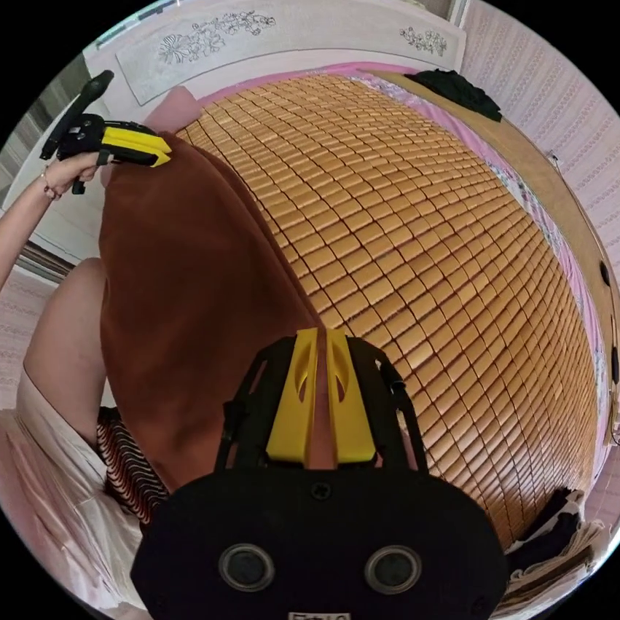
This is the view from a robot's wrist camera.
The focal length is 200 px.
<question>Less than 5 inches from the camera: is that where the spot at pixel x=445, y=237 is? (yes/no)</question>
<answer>No.</answer>
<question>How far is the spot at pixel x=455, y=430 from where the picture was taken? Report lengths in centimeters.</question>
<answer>21.0 centimeters.</answer>
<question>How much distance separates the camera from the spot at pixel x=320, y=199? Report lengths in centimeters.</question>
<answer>30.7 centimeters.</answer>
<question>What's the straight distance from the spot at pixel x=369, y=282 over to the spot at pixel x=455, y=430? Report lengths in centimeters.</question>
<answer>25.1 centimeters.</answer>
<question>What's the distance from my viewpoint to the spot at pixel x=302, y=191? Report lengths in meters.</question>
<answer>0.313 meters.</answer>
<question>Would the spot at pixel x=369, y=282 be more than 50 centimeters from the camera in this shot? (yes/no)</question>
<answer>No.</answer>
